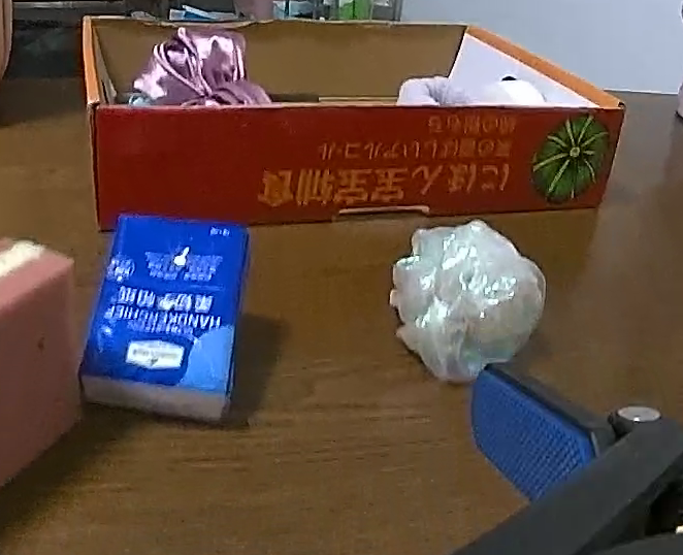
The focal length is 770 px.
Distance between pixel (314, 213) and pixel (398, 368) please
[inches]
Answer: 5.3 in
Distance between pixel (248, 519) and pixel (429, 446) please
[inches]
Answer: 3.0 in
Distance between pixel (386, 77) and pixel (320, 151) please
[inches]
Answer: 10.4 in
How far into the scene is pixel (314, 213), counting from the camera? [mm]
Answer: 431 mm
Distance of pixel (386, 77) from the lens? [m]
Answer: 0.647 m
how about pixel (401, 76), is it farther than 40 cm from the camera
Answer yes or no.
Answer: yes
